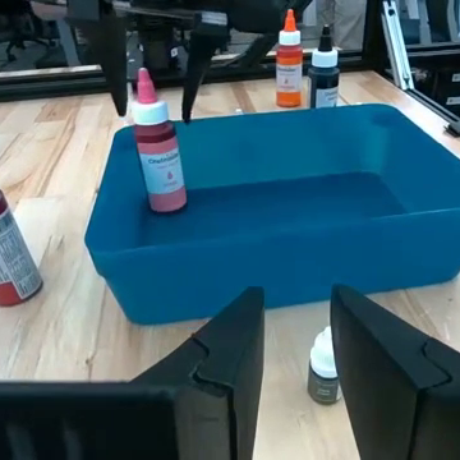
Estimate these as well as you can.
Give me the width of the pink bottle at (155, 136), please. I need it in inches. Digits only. 1.2
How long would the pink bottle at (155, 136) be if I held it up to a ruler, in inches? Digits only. 4.6
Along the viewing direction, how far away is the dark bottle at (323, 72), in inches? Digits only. 17.9
